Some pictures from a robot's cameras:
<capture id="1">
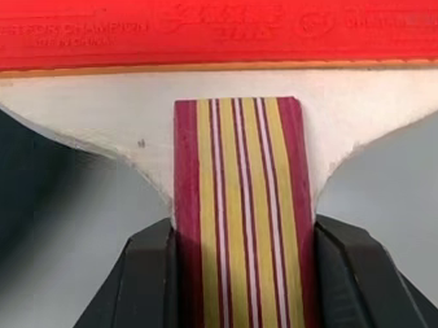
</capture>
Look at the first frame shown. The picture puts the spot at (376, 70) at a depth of 11.3 cm.
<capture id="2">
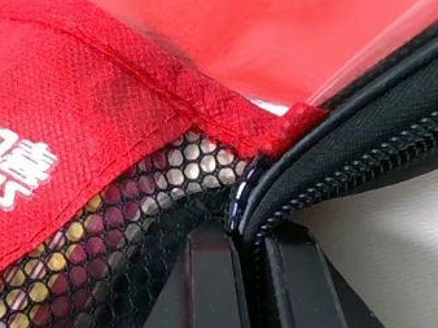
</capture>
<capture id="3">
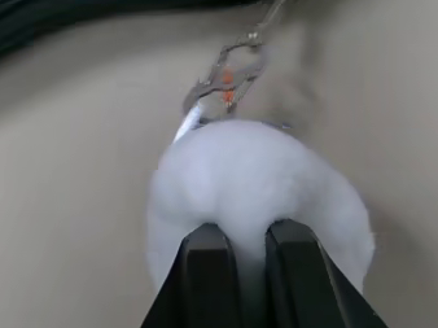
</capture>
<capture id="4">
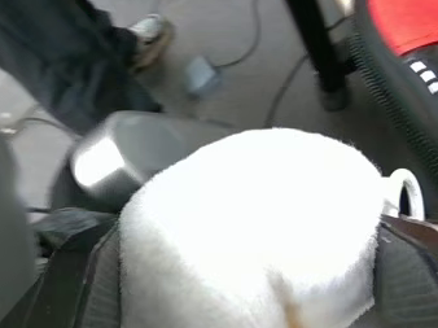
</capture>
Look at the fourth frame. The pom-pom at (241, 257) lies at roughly 8.8 cm from the camera.
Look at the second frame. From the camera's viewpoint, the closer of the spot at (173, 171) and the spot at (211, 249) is the spot at (211, 249).
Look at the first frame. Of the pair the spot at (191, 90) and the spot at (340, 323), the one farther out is the spot at (191, 90).
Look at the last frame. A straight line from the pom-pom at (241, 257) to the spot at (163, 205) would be 1.8 cm long.
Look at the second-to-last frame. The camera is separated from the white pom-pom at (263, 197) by 8.8 cm.
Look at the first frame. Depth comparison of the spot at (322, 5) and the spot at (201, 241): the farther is the spot at (322, 5).
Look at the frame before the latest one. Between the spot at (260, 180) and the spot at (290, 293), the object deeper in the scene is the spot at (260, 180).
